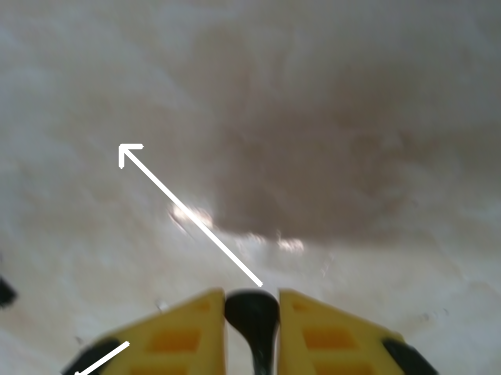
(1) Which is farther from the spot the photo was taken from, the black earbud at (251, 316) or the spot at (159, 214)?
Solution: The spot at (159, 214) lies farther out.
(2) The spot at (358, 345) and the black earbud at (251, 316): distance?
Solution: About 3.4 cm, straight-line.
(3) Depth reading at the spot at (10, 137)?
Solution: It's about 10.5 cm away.
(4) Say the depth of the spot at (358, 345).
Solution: It's about 6.3 cm away.
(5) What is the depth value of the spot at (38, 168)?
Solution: 10.9 cm.
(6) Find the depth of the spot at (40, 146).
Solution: It's roughly 10.6 cm from the lens.
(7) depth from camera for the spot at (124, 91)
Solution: I'd estimate 9.5 cm.
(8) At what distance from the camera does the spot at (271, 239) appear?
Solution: Approximately 11.1 cm.
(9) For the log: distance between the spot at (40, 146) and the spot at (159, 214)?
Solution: It's about 4.7 cm.
